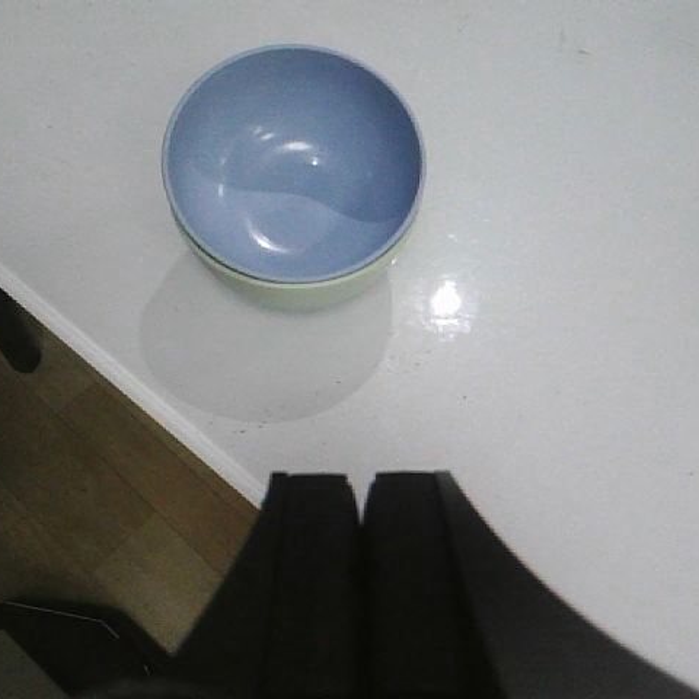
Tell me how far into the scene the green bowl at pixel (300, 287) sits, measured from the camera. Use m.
The estimated depth of the green bowl at pixel (300, 287) from the camera is 0.34 m.
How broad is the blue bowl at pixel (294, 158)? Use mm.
The width across the blue bowl at pixel (294, 158) works out to 138 mm.
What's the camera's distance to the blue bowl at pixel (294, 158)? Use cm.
The distance from the camera to the blue bowl at pixel (294, 158) is 43 cm.
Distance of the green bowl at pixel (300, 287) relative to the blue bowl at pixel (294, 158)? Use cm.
A string stretched from the blue bowl at pixel (294, 158) to the green bowl at pixel (300, 287) would measure 12 cm.
